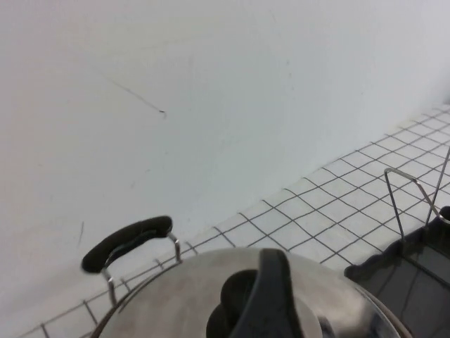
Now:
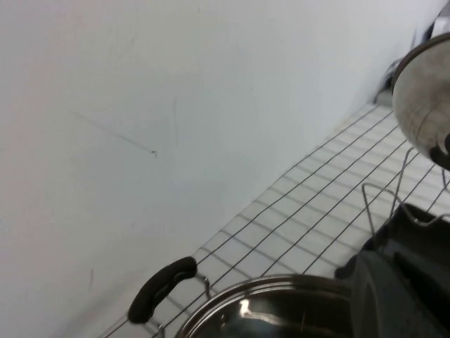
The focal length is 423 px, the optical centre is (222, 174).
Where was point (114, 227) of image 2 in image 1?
[111, 182]
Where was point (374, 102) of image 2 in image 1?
[447, 102]
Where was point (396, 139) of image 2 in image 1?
out of view
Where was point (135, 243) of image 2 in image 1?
[135, 204]
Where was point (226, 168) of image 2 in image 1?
[246, 145]
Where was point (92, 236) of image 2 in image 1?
[85, 187]
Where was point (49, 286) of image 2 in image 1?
[36, 228]
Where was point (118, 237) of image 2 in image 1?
[115, 194]
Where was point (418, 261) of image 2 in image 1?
on the gripper
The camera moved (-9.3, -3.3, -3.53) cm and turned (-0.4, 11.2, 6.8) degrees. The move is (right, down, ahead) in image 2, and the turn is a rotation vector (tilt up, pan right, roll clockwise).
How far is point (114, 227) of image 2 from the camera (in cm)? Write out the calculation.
Match in image 1: (111, 182)
Lens distortion: small
With the camera's turn undone = (111, 182) rotated by (0.4, -11.2, -6.8) degrees = (19, 199)
Parallax in x = 19 - 114 = -95 px
Pixels from centre = 19 - 222 = -203 px
Depth = (focal length * move right - pixels from centre * move ahead) / parallax = (423 * (-9.3) - (-203) * (-3.53)) / (-95) = (-3933.9 - 716.59) / (-95) = -4650.49 / (-95) = 49.0 cm
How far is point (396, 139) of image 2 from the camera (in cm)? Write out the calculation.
Match in image 1: out of view, so can't triangulate
Depth by eye: about 94.0 cm
